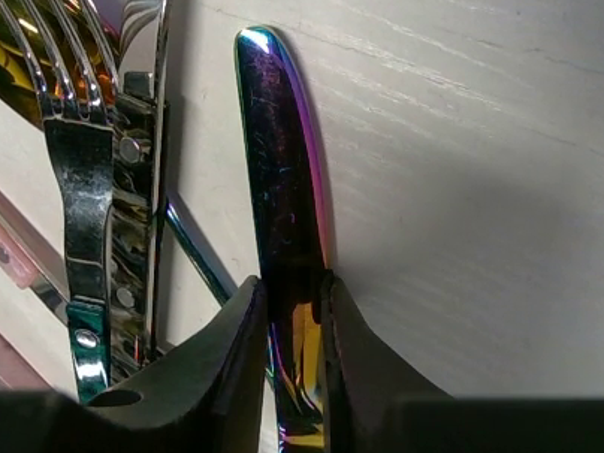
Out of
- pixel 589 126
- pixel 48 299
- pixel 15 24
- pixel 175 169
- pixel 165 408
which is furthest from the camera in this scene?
pixel 48 299

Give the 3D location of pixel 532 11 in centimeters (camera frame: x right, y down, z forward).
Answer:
(4.1, -3.8, 10.2)

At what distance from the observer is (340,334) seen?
4.05 inches

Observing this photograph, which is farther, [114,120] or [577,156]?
[114,120]

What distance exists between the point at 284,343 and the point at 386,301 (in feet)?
0.10

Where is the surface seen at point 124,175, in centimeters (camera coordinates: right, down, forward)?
(-4.3, -1.2, 14.5)

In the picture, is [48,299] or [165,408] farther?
[48,299]

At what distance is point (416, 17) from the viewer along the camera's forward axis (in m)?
0.11

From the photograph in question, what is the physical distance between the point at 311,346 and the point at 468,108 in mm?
72

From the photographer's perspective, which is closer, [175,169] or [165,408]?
[165,408]

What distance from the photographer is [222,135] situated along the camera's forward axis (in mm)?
142

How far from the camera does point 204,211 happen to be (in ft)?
0.51

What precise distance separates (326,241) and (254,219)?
0.02 metres

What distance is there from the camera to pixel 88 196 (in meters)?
0.15

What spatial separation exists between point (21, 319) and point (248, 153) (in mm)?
132

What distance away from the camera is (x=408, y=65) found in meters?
0.12

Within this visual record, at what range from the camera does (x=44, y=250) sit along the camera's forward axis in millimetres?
188

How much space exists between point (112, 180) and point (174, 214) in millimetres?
19

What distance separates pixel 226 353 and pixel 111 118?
0.07 m

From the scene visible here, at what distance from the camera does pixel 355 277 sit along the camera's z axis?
5.66 inches

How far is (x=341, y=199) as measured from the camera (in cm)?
13.6

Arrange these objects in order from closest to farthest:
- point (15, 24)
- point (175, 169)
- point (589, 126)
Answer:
point (589, 126), point (15, 24), point (175, 169)

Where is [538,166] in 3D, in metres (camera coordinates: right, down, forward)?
(0.047, -0.012, 0.113)
